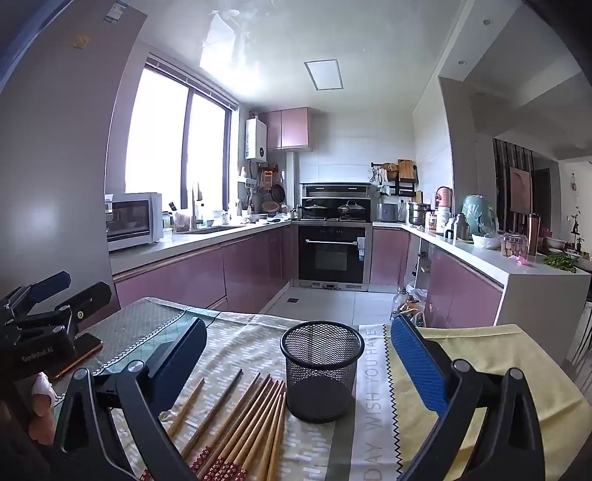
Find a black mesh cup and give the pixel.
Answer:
(321,374)

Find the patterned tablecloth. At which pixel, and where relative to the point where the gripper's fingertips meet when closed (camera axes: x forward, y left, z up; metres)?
(244,340), offset (0.257, 0.097, -0.118)

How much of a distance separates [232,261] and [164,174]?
97.2cm

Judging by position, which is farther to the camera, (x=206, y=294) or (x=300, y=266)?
(x=300, y=266)

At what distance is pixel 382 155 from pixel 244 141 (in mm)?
1787

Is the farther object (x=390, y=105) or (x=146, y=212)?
(x=390, y=105)

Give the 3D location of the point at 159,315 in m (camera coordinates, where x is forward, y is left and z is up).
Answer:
(0.451, 0.326, -0.140)

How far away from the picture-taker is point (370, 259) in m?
2.445

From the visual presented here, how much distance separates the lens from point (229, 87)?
6.134 feet

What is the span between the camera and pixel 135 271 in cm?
69.0

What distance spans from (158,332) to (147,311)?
0.386ft

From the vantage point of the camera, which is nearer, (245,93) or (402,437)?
(402,437)

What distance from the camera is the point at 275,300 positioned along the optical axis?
2.289 m

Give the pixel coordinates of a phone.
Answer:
[80,355]

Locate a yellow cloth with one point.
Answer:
(492,370)

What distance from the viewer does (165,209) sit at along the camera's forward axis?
1.574 meters

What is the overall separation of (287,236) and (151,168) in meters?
1.628

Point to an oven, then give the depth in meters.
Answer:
[333, 255], 2.548 meters

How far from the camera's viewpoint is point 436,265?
120.6cm

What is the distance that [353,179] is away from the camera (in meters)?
2.821

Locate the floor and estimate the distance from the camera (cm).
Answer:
(364, 303), 223.0 cm

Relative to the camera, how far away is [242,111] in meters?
2.320

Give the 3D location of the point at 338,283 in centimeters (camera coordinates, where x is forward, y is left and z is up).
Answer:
(260.3, -47.3, -31.9)
